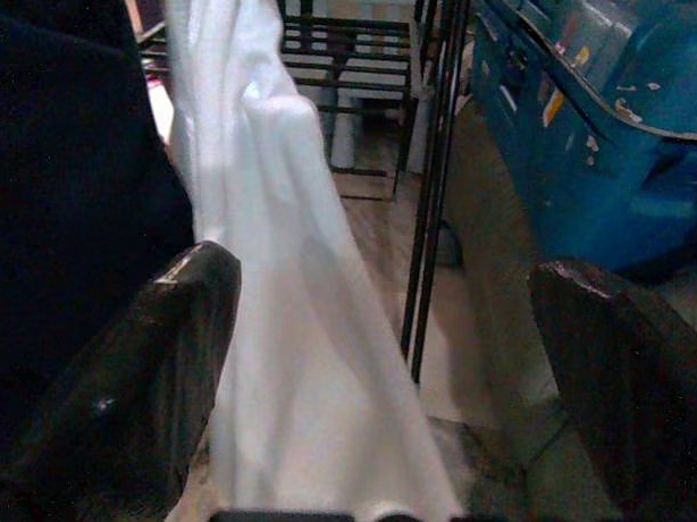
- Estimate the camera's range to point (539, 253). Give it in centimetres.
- 55.4cm
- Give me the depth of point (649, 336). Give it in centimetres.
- 6.7cm
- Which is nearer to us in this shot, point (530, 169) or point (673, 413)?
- point (673, 413)
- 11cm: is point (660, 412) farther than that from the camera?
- no
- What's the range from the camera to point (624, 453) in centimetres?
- 7.1cm
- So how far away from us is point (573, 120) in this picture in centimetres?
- 47.1cm
